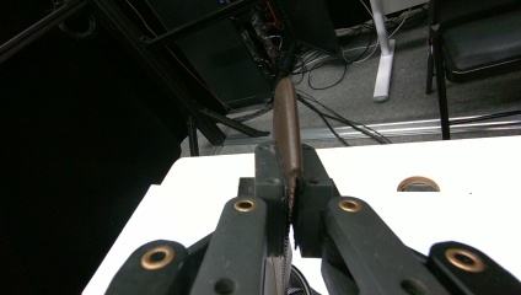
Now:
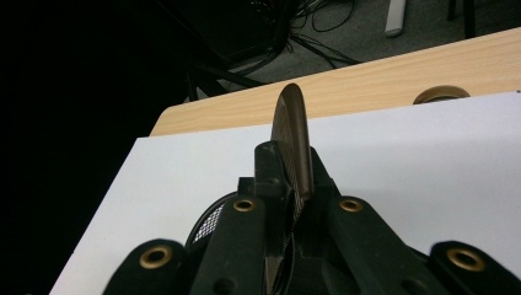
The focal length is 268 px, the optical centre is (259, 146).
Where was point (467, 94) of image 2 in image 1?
[438, 185]
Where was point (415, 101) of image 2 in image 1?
[400, 185]
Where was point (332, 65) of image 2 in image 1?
[325, 122]
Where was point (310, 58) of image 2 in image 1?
[305, 112]
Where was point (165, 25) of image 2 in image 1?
[175, 72]
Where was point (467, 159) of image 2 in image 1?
[437, 241]
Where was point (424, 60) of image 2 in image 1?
[406, 152]
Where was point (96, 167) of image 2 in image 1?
[91, 201]
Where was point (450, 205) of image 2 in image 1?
hidden
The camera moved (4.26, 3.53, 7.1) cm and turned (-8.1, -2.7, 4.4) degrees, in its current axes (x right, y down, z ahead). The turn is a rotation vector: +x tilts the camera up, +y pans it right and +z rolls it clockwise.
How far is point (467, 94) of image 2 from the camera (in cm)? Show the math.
Match in image 1: (438, 185)
Lens distortion: small
Without the rotation = (438, 185) rotated by (8.1, 2.7, -4.4) degrees = (457, 133)
Parallax in y = 133 - 94 = 39 px
Pixels from centre = 133 - 146 = -13 px
Depth = (focal length * move down - pixels from centre * move ahead) / parallax = (268 * 3.53 - (-13) * 7.1) / 39 = (946.04 - (-92.3)) / 39 = 1038.34 / 39 = 26.6 cm
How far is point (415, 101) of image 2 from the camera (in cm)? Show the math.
Match in image 1: (400, 185)
Lens distortion: small
Without the rotation = (400, 185) rotated by (8.1, 2.7, -4.4) degrees = (417, 136)
Parallax in y = 136 - 101 = 35 px
Pixels from centre = 136 - 146 = -10 px
Depth = (focal length * move down - pixels from centre * move ahead) / parallax = (268 * 3.53 - (-10) * 7.1) / 35 = (946.04 - (-71)) / 35 = 1017.04 / 35 = 29.1 cm
